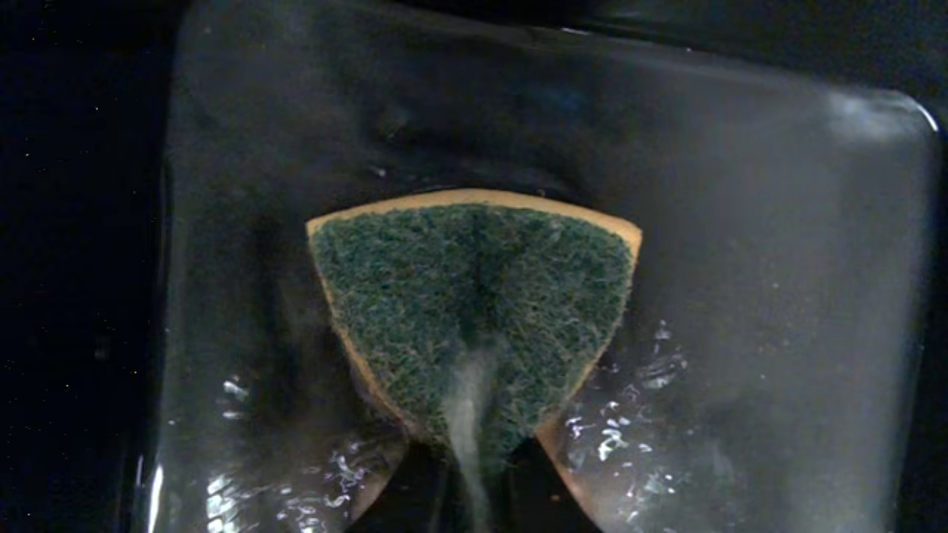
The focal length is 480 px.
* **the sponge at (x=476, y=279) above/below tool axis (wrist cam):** 3.4cm up.
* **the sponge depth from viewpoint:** 8.3cm.
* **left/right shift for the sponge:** 0.1cm to the right.
